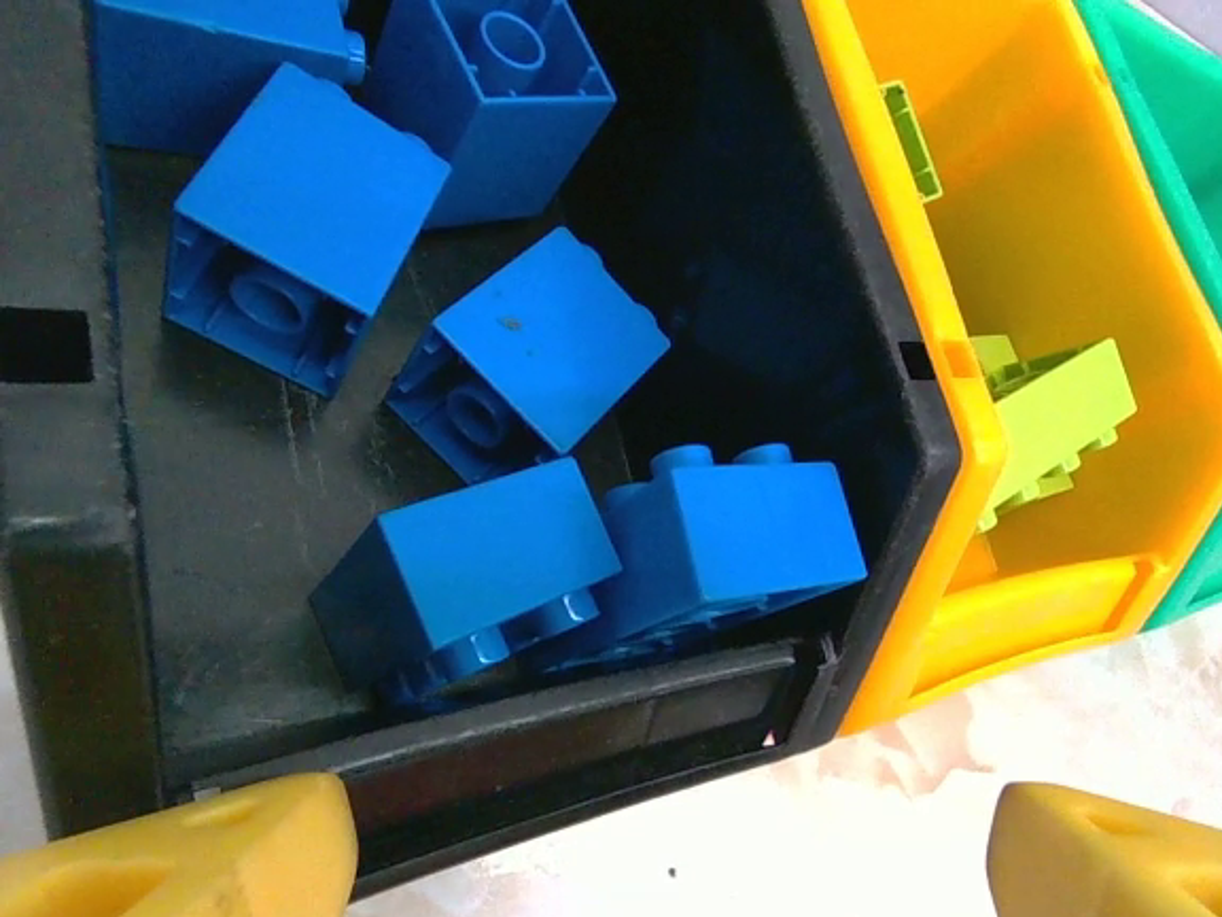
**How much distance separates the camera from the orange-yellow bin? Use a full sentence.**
The z-distance from the camera to the orange-yellow bin is 9.1 in.

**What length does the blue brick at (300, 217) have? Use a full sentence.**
At its longest, the blue brick at (300, 217) measures roughly 1.9 in.

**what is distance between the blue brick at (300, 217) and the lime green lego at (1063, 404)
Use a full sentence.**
The distance of the blue brick at (300, 217) from the lime green lego at (1063, 404) is about 6.3 in.

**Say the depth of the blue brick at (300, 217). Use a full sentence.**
The estimated depth of the blue brick at (300, 217) from the camera is 5.1 in.

